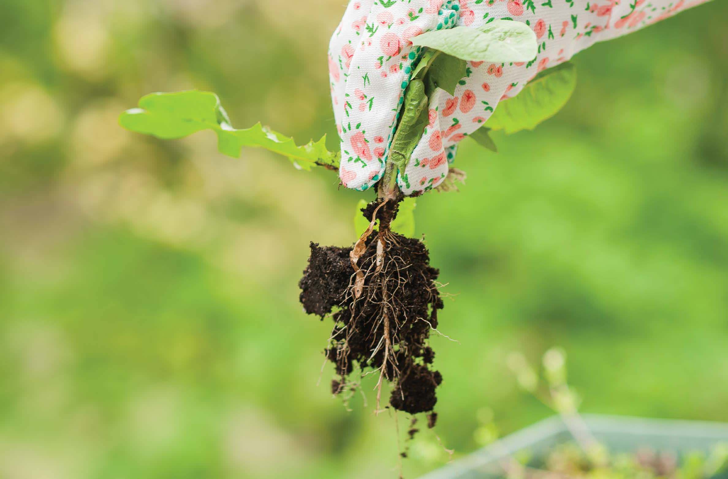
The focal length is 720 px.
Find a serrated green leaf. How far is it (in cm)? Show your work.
Location: (215, 118)
Opposite edges: (127, 110), (337, 158)
Span in the image = √((337 - 127)² + (158 - 110)²) = 215 px
Real span ≈ 11.4 cm
Distance from the camera = focal length × real span / span in the image = 720 × 11.4 / 215 = 38.2 cm
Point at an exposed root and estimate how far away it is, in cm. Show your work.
Location: (378, 308)
Opposite edges: (364, 209), (412, 413)
Span in the image = √((412 - 364)² + (413 - 209)²) = 210 px
Real span ≈ 10.9 cm
Distance from the camera = focal length × real span / span in the image = 720 × 10.9 / 210 = 37.4 cm
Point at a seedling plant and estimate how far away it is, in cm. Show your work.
Location: (385, 246)
Opposite edges: (334, 391), (436, 31)
Span in the image = √((436 - 334)² + (391 - 31)²) = 374 px
Real span ≈ 19.5 cm
Distance from the camera = focal length × real span / span in the image = 720 × 19.5 / 374 = 37.5 cm
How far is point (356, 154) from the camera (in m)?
0.359
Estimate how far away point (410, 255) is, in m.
0.376
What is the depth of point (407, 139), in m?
0.349
